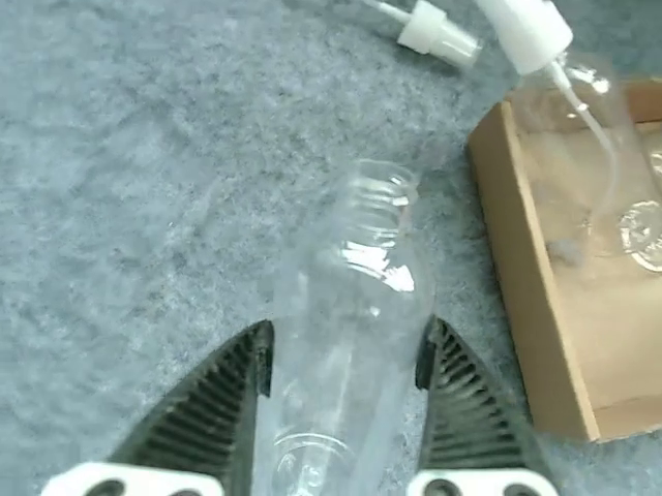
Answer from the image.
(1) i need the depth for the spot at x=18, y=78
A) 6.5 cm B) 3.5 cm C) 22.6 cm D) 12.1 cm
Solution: C
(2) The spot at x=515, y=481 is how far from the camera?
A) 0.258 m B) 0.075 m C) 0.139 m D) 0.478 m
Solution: B
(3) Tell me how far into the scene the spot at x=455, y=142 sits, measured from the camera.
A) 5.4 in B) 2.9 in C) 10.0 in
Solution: C
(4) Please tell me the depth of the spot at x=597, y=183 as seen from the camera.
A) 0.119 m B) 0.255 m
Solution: B
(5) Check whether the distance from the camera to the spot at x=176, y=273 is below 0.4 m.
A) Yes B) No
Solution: A
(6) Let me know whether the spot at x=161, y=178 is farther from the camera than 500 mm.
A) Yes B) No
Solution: B
